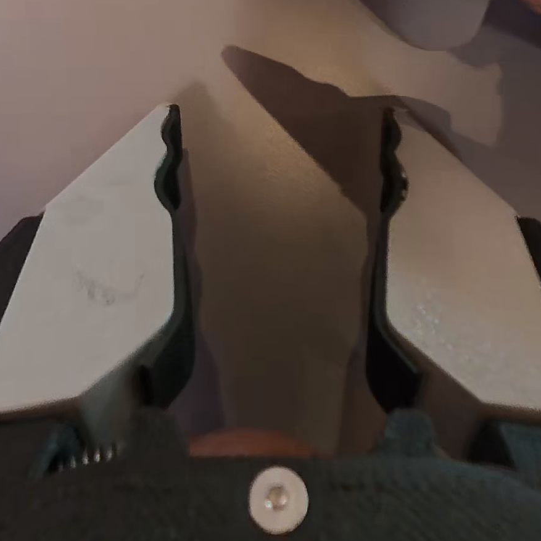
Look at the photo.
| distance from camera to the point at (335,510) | 0.06 metres. |
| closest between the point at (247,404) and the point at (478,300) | The point at (478,300). |
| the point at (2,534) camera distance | 0.06 metres. |
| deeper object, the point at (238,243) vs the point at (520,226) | The point at (238,243). |
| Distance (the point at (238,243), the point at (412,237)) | 0.08 metres. |
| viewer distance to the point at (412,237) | 0.09 metres. |
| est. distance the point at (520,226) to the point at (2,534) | 0.08 metres. |
